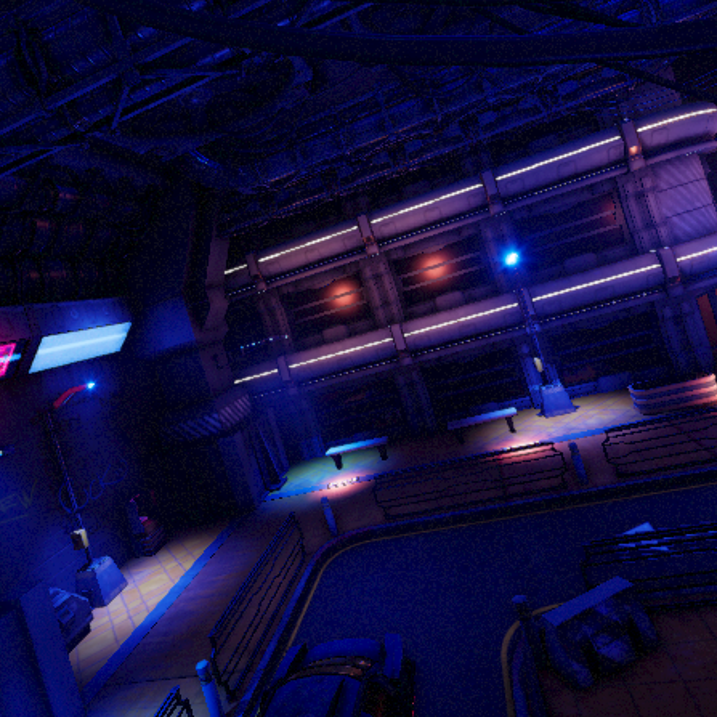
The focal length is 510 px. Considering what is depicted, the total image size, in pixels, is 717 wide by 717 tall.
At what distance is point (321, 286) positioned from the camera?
22.2m

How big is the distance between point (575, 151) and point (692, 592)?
14682mm

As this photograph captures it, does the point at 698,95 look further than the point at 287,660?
No

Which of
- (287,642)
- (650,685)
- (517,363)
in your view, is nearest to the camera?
(650,685)

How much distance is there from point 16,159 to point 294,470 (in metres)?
17.2

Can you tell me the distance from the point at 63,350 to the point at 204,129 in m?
8.59

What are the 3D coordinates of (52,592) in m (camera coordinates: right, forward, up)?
(-7.77, 13.01, -5.85)

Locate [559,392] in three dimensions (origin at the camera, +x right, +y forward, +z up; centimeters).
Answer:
(719, 1959, -109)

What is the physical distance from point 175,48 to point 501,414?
16212 mm

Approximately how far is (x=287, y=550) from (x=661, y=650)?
30.2 ft

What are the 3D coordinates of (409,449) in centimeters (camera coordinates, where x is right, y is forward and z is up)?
(189, 2054, -340)

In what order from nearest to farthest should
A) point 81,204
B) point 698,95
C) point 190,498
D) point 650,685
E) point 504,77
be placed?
point 698,95 → point 650,685 → point 504,77 → point 81,204 → point 190,498

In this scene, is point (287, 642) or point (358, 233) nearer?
point (287, 642)

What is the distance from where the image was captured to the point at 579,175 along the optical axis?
748 inches

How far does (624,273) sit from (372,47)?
19.5m

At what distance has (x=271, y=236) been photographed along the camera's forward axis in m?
22.1

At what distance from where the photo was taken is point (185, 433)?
765 inches

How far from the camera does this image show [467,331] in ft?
66.8

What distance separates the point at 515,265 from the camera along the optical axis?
2032 cm

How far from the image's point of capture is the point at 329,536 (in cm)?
1510

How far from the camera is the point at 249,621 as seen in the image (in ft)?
39.4

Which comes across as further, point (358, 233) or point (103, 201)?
point (358, 233)

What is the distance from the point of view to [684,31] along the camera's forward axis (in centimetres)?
183
